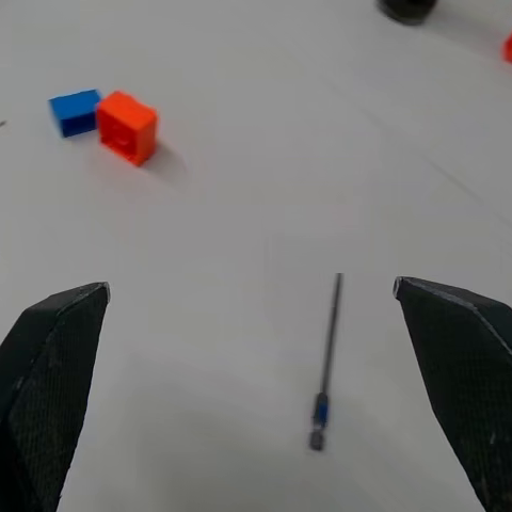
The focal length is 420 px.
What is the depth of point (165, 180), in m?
0.258
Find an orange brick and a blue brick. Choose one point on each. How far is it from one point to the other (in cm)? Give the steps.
Orange brick: at (127, 123), depth ≈ 23.5 cm
Blue brick: at (75, 109), depth ≈ 25.6 cm
Offset in the image plane ≈ 3.9 cm
Depth offset = 25.6 - 23.5 = 2.1 cm
Distance = √(offset in the image plane² + depth offset²) = √(3.9² + 2.1²) = 4.4 cm
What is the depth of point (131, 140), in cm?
24.4
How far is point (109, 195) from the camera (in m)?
0.247
